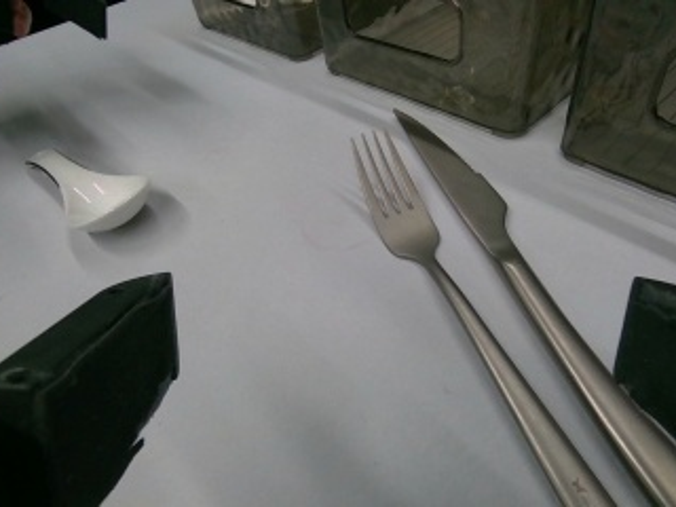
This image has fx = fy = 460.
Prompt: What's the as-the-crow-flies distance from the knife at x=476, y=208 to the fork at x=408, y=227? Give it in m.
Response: 0.030 m

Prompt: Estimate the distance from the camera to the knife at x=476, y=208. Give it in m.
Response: 0.194 m

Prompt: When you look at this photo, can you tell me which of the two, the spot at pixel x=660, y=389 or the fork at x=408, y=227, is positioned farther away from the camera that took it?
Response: the fork at x=408, y=227

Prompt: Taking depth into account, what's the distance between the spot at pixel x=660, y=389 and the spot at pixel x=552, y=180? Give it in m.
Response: 0.139 m

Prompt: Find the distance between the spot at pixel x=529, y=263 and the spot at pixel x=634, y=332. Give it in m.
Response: 0.092 m

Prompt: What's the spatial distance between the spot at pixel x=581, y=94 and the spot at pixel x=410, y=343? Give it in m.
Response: 0.127 m

